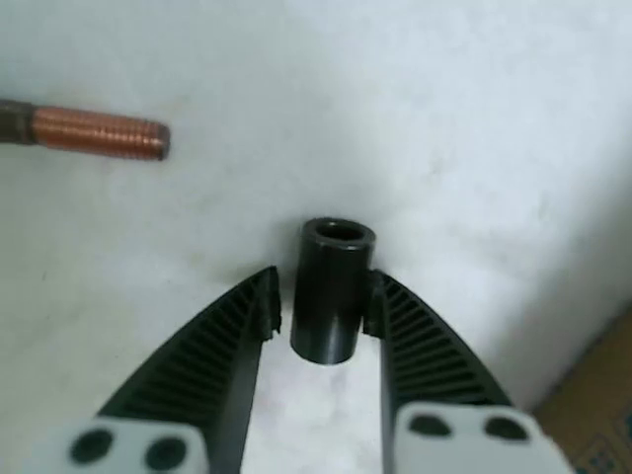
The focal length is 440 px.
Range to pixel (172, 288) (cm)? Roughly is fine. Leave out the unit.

14

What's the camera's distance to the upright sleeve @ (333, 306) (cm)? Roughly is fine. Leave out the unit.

12

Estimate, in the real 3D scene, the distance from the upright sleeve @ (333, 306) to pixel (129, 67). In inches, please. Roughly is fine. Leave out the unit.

3

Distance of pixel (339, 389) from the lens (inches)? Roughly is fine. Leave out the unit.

6

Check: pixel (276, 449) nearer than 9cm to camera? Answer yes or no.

No

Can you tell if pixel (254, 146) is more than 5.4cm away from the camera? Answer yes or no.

Yes

